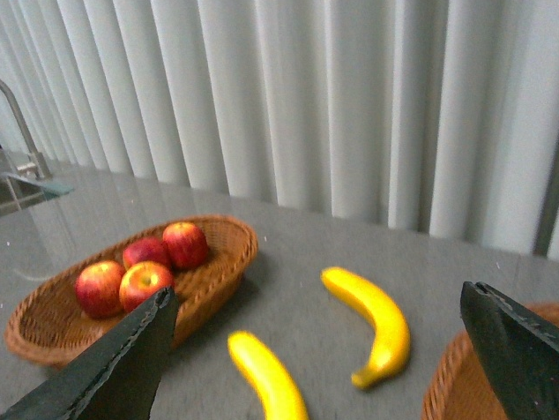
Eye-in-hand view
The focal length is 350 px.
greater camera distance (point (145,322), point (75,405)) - point (145,322)
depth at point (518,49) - 0.472 meters
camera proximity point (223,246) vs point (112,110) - point (223,246)
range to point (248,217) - 0.688 meters
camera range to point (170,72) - 0.763 meters
